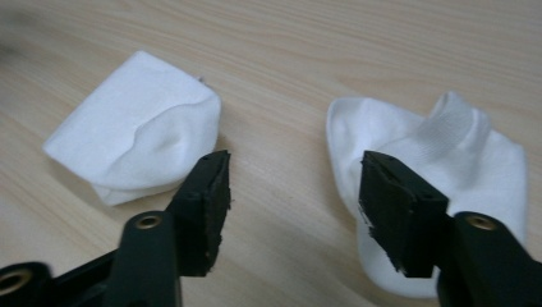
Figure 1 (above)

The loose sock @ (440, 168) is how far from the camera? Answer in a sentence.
The camera is 0.126 metres from the loose sock @ (440, 168).
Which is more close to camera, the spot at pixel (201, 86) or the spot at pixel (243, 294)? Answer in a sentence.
The spot at pixel (243, 294) is nearer the lens.
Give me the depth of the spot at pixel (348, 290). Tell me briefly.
About 0.119 metres.
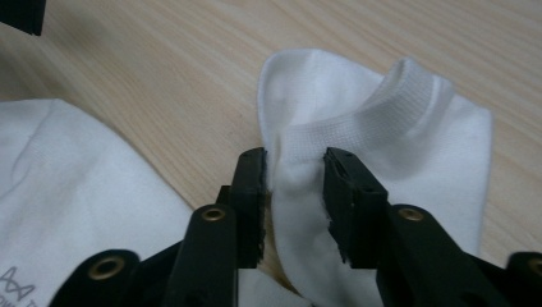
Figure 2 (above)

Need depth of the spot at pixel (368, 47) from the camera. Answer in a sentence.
I'd say 0.147 metres.
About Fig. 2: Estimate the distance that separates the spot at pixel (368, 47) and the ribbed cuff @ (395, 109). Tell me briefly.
About 0.072 metres apart.
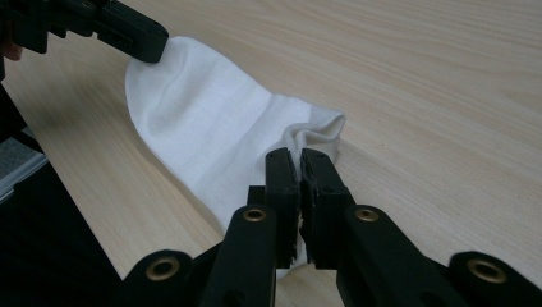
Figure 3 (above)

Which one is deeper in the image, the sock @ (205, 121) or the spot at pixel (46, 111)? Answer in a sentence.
That's the spot at pixel (46, 111).
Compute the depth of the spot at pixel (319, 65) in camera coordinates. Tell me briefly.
Maybe 0.222 metres.
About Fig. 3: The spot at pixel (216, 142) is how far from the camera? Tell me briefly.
Approximately 0.182 metres.
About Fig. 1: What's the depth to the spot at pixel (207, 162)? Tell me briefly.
0.088 metres or so.
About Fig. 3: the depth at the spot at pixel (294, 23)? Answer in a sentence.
It's roughly 0.259 metres from the lens.
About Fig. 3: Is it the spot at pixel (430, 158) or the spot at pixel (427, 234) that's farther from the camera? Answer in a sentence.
I think the spot at pixel (430, 158).
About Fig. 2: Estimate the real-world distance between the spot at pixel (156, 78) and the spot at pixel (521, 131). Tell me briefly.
About 0.175 metres, straight-line.
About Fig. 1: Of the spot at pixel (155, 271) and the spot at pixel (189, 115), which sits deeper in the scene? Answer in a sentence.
The spot at pixel (189, 115) lies farther out.
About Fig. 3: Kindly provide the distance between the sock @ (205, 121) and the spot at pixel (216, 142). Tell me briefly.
0.020 metres
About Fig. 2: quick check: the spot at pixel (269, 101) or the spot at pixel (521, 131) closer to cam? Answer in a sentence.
The spot at pixel (269, 101) is closest.
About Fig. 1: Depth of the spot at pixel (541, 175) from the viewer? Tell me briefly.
0.144 metres.
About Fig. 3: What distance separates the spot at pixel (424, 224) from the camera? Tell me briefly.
Around 0.145 metres.
